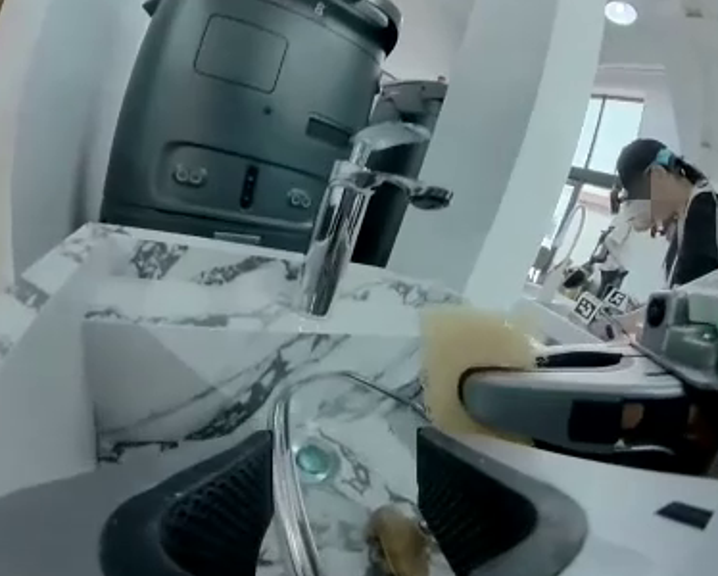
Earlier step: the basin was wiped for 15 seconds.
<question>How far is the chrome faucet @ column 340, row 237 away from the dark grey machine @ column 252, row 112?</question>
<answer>~16.3 inches</answer>
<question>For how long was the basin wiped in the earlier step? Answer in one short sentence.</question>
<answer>The basin was wiped for 15 seconds.</answer>
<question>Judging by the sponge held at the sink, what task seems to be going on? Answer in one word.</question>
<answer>Cleaning</answer>
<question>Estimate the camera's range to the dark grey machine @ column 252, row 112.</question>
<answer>~19.2 inches</answer>
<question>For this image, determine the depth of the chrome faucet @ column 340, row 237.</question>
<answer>~10.3 inches</answer>
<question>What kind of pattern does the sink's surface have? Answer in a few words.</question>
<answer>Dark grey marble-like veins on white</answer>
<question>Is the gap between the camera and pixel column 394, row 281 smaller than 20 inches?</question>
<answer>yes</answer>
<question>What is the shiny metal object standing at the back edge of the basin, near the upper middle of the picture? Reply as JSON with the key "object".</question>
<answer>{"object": "faucet"}</answer>
